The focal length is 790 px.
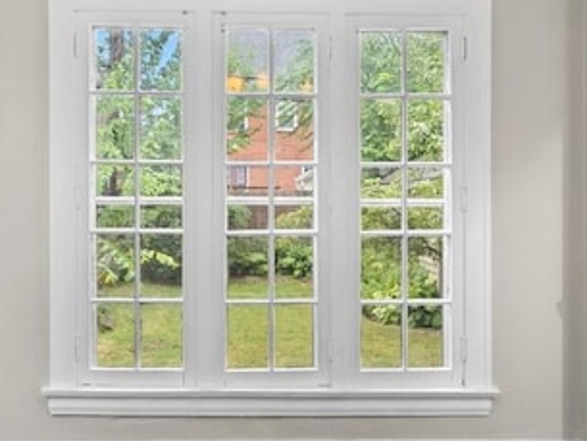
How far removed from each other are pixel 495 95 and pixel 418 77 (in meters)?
0.37

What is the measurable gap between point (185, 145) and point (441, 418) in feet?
5.79

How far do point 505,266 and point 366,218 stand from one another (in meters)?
0.70

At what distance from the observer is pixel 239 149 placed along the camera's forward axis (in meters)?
3.71

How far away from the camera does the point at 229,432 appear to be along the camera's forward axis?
3.74 metres

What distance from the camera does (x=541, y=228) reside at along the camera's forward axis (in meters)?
3.84

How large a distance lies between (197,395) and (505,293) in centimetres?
153

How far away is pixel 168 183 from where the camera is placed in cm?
368

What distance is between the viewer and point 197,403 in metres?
3.70

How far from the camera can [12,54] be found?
359cm

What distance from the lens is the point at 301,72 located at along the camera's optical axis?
3.72m

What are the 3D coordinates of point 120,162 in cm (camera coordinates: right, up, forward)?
(-81, 27, 364)

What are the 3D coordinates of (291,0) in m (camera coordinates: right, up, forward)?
(-0.01, 1.03, 3.67)

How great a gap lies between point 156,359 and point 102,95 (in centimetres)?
126

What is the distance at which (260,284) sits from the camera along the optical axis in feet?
12.3

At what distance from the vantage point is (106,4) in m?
3.59

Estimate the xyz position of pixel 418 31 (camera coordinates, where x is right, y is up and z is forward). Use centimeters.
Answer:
(59, 89, 375)

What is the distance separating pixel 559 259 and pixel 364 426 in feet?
4.00
